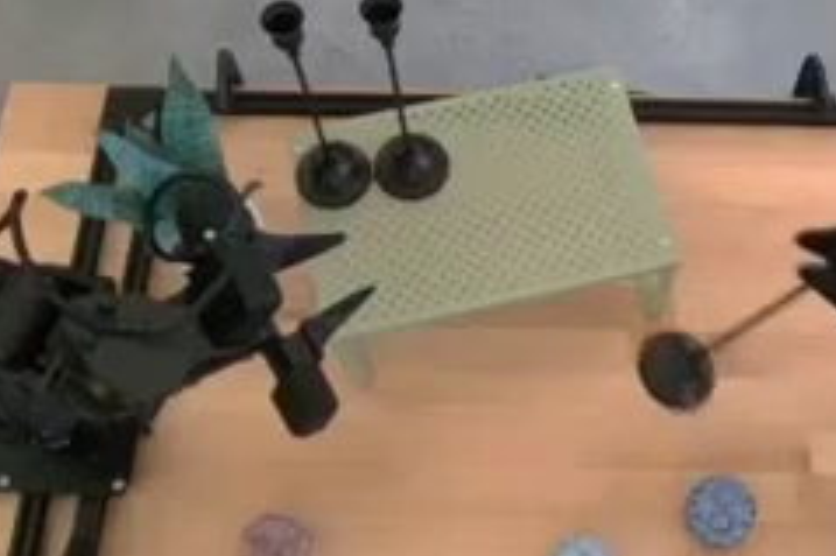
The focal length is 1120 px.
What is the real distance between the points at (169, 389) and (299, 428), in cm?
8.9
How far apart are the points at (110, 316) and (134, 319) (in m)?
0.01
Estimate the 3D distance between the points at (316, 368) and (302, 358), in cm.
1.6
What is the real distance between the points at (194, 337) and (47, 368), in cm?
9.2
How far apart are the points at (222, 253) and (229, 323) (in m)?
0.05
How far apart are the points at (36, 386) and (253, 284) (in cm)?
14.1
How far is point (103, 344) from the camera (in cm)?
64.1
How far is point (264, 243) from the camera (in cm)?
77.6
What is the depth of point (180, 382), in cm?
74.2
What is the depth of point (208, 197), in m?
0.77
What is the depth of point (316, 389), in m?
0.74
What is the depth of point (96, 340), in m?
0.64
